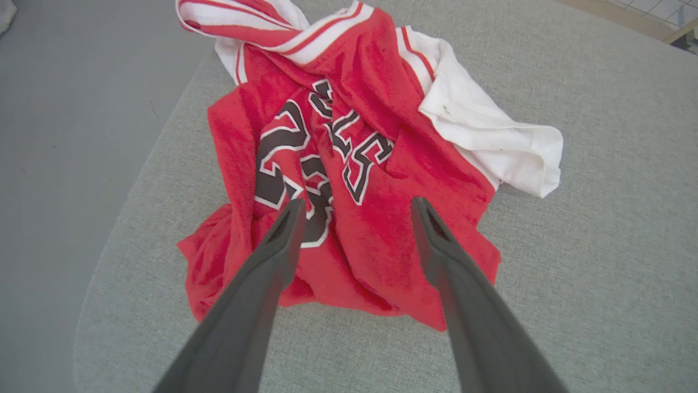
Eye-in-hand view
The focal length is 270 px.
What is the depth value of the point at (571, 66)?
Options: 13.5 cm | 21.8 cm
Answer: 21.8 cm
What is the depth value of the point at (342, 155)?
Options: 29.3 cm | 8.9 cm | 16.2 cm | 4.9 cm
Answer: 16.2 cm
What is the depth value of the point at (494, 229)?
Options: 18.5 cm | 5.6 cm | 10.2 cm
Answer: 18.5 cm
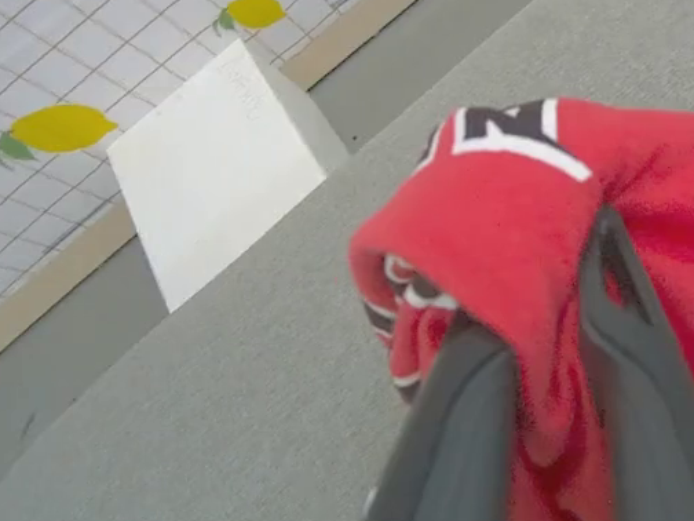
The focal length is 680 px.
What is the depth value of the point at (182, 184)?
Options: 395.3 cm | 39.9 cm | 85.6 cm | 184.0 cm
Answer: 85.6 cm
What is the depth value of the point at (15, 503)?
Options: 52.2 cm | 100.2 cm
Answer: 52.2 cm
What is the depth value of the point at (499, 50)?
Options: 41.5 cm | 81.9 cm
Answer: 41.5 cm
